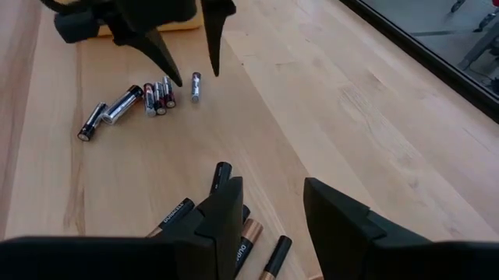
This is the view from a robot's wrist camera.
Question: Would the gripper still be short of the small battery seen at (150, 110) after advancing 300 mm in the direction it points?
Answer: No

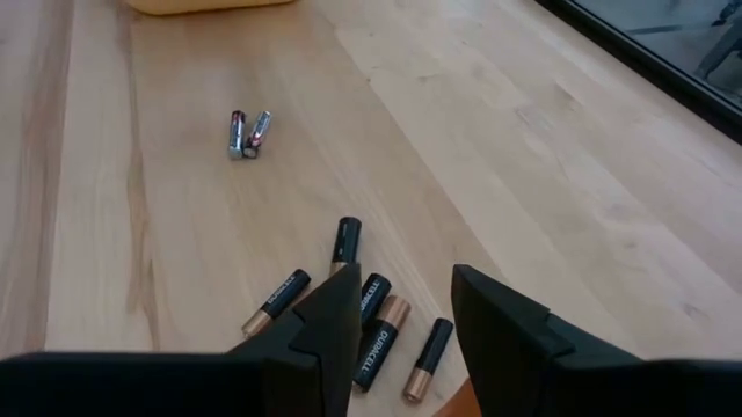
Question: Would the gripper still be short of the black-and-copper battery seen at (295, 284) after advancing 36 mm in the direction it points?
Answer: Yes

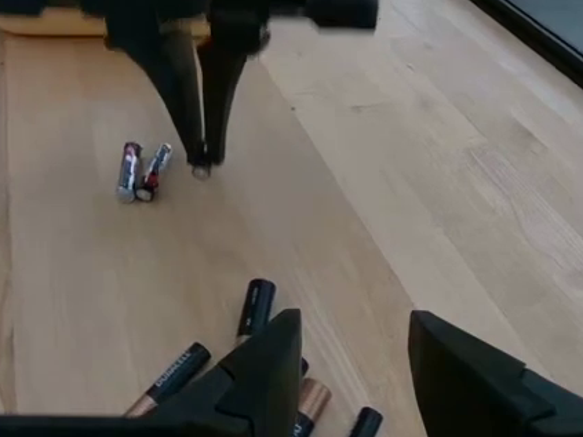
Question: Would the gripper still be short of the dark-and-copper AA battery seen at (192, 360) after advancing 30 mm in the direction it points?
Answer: Yes

